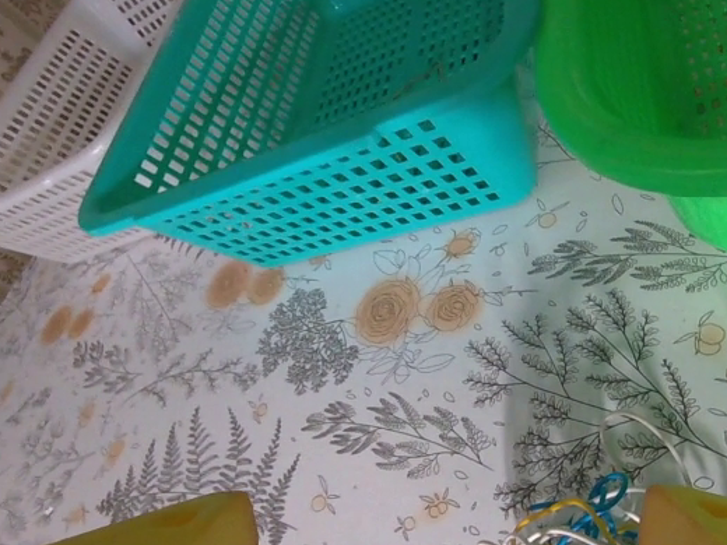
Compared with the right side of the image, does the left side show more or less of the green basket located at (724, 92)?

Less

Is it true that the part of the green basket located at (724, 92) is anywhere but the left half of the image?

Yes

